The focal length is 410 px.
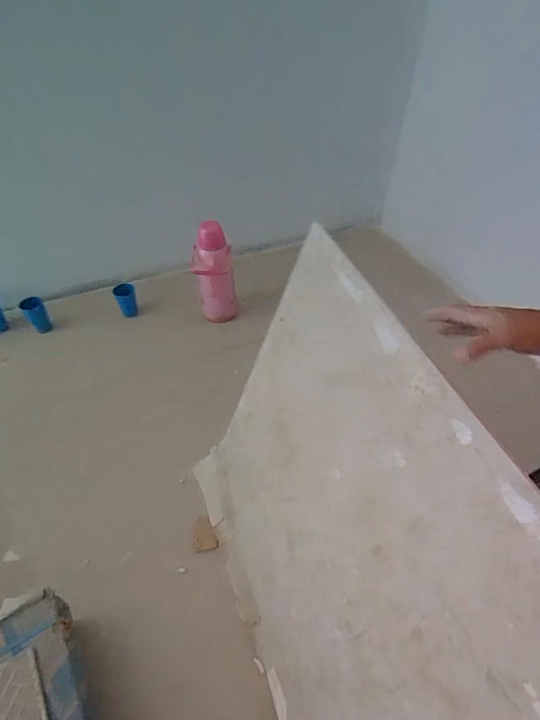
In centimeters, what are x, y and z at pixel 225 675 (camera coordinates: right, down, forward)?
(-10.6, 75.8, 97.7)

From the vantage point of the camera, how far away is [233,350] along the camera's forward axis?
1.506m

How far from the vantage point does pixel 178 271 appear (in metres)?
1.820

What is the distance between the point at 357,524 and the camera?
0.605m

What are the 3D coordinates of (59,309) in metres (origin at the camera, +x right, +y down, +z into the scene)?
(-0.887, -0.215, 1.715)

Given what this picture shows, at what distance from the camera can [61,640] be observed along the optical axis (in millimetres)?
799

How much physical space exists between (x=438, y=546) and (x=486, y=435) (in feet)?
0.502

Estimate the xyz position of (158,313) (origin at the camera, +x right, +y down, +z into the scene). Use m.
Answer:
(-0.475, -0.199, 1.728)

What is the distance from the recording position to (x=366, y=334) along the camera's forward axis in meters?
0.591

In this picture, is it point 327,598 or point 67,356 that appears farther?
point 67,356

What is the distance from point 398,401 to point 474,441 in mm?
116

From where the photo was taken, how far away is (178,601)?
1.022 m

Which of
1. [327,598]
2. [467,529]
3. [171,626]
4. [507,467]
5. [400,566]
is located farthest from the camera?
[171,626]

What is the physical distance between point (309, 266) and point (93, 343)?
1.227 metres

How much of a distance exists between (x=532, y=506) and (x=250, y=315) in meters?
1.339

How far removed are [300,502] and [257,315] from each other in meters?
1.013

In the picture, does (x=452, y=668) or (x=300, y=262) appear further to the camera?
(x=300, y=262)

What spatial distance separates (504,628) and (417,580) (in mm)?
112

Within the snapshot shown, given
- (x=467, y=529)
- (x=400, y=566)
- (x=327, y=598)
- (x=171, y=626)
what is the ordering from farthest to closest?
(x=171, y=626)
(x=327, y=598)
(x=400, y=566)
(x=467, y=529)

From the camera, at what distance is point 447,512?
468 mm

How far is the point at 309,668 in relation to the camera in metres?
0.760

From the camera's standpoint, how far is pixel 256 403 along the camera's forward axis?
0.913m

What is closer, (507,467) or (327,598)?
(507,467)
